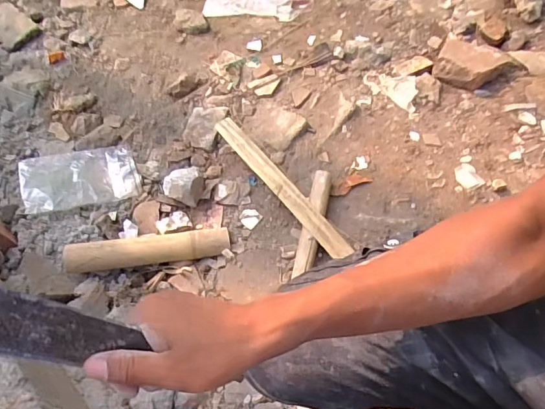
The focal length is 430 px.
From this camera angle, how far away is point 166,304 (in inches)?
12.63

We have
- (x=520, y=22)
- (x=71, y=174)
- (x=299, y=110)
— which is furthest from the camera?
(x=520, y=22)

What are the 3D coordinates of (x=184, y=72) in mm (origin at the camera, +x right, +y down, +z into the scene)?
(-215, -324, 1065)

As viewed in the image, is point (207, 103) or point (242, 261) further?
point (207, 103)

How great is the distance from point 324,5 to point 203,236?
0.787 meters

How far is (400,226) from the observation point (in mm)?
783

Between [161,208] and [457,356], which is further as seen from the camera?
[161,208]

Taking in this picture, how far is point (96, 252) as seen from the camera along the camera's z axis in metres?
0.747

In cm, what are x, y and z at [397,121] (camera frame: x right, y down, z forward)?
(27.0, -18.0, 93.8)

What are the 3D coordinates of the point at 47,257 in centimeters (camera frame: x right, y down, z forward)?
(-39.7, 9.3, 76.5)

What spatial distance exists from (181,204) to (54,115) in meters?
0.390

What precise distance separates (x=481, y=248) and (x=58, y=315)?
1.025 ft

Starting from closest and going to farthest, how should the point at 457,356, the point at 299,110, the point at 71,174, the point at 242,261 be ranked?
1. the point at 457,356
2. the point at 242,261
3. the point at 71,174
4. the point at 299,110

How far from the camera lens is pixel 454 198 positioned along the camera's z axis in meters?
0.824

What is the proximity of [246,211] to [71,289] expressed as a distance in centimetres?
33.8

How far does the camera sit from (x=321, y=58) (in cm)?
107.1

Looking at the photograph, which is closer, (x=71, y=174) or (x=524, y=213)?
(x=524, y=213)

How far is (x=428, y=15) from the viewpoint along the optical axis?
3.792 feet

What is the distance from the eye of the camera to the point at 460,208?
819mm

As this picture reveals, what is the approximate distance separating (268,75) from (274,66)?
36 mm

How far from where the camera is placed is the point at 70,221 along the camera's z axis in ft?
2.670

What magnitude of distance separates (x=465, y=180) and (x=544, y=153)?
0.180 meters

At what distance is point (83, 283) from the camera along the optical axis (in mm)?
745
